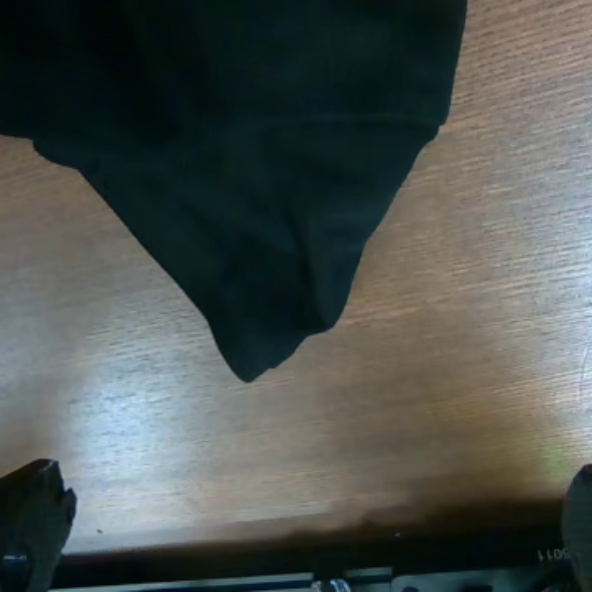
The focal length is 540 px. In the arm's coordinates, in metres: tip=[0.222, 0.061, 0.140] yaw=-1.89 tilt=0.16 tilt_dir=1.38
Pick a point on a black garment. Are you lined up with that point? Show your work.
Black garment: pixel (242, 114)
Spot straight below the gripper: (370, 236)
Gap right in the image ≈ -0.049 m
Gap up in the image ≈ 0.046 m
Image right, in the arm's axes = (cos(yaw), sin(yaw)) = (cos(-1.89), sin(-1.89)) = (-0.314, -0.949)
Image up, in the arm's axes = (-sin(yaw), cos(yaw)) = (0.949, -0.314)
Move = gap right × image right + gap up × image up = -0.049 × (-0.314, -0.949) + 0.046 × (0.949, -0.314) = (0.059, 0.032) m
Goal = tip + move = (0.222, 0.061) + (0.059, 0.032) = (0.281, 0.093) m
Length of the move = √(0.059² + 0.032²) = 0.067 m
Lined up (within 0.02 m)? 0.067 ≥ 0.02, so no
